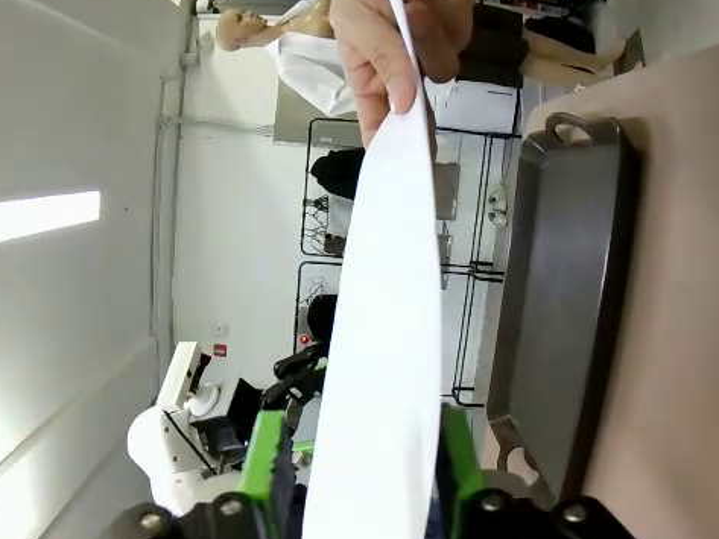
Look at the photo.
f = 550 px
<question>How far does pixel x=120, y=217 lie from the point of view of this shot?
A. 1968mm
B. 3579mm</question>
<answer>B. 3579mm</answer>
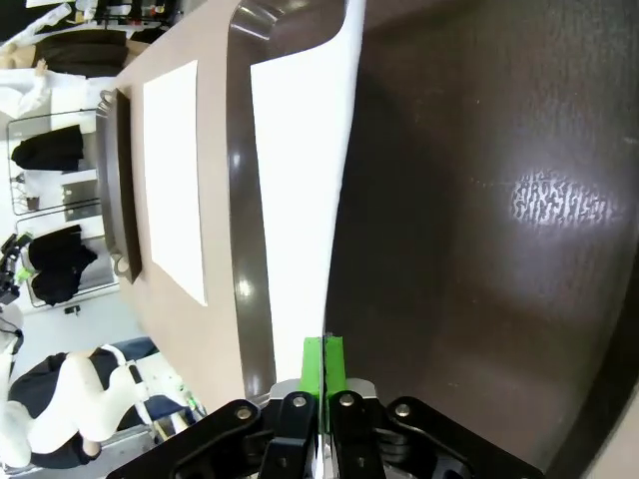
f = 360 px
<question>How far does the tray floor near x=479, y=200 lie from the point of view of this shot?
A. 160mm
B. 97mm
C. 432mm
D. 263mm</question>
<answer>A. 160mm</answer>
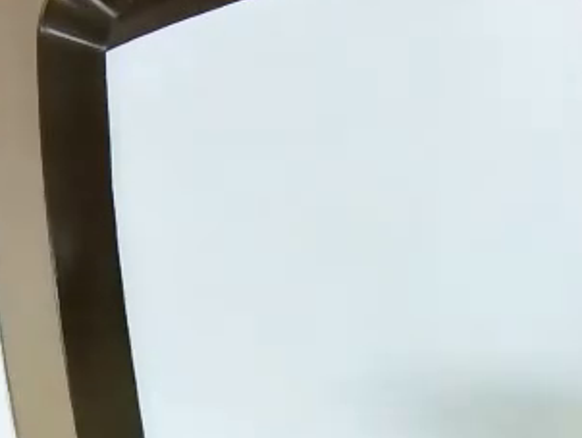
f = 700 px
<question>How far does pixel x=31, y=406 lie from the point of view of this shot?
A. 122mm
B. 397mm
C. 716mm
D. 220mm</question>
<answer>B. 397mm</answer>
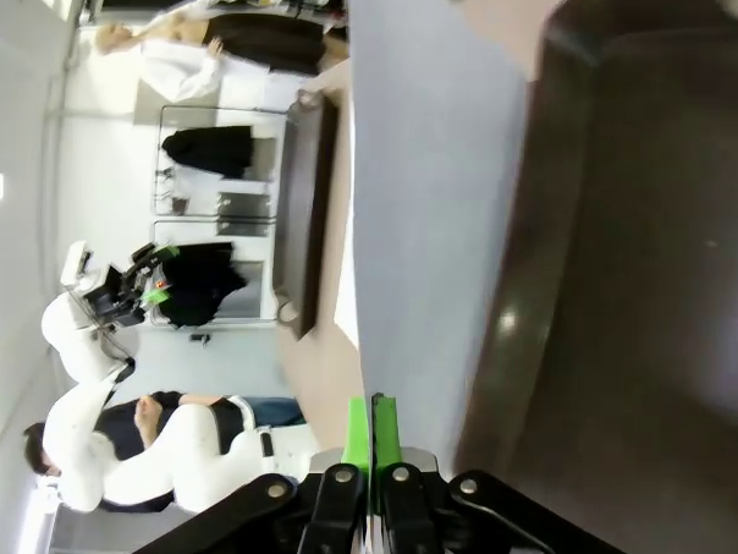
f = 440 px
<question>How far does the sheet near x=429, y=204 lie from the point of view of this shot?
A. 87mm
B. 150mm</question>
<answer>B. 150mm</answer>
